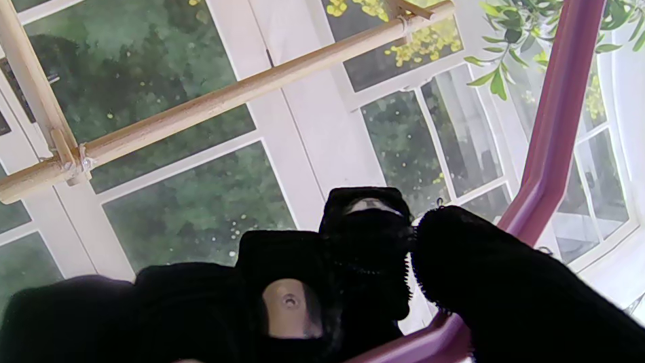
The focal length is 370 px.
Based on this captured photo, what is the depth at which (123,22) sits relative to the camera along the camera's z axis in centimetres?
42.0

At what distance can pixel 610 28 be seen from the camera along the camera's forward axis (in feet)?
2.01

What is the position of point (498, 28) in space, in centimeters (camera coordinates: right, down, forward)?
(24.4, -21.4, 57.0)

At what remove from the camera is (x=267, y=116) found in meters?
0.49

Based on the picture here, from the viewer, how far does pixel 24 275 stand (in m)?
0.43

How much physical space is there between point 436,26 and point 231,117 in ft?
1.01

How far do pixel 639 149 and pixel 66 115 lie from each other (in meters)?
0.85

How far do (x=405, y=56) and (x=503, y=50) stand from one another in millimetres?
153

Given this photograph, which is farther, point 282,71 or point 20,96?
point 20,96

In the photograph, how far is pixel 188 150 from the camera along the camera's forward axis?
463mm

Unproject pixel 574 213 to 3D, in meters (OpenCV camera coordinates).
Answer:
(0.387, 0.052, 0.621)

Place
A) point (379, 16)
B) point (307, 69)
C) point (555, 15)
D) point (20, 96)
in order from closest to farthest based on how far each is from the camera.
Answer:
point (307, 69), point (20, 96), point (379, 16), point (555, 15)

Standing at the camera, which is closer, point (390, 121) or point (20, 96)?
point (20, 96)

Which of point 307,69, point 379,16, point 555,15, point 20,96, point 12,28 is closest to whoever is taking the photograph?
point 12,28

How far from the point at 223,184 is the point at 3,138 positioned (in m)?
0.27

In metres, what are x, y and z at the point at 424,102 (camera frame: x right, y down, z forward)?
(0.140, -0.110, 0.552)

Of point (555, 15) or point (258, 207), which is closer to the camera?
point (258, 207)

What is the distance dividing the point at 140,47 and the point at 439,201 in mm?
458

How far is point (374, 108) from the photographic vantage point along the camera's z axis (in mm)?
531

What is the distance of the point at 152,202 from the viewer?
0.46 meters

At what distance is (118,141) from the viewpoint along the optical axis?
22.5 cm

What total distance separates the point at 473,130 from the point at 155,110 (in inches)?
17.51

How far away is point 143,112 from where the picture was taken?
0.44 metres
